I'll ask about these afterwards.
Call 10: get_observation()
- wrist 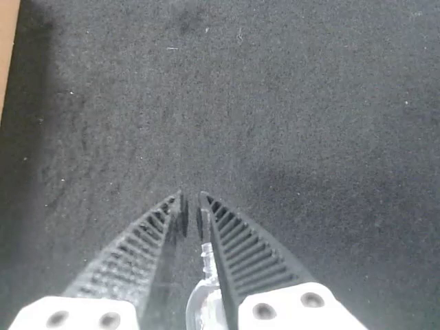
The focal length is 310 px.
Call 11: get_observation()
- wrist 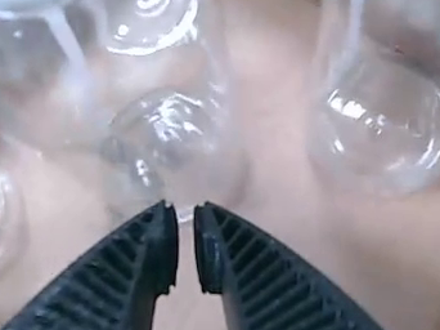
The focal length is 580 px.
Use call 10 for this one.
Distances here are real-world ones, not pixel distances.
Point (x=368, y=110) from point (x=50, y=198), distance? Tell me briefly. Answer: My estimate is 7.5 in.
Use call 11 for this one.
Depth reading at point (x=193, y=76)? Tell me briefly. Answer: Estimated at 6.8 in.
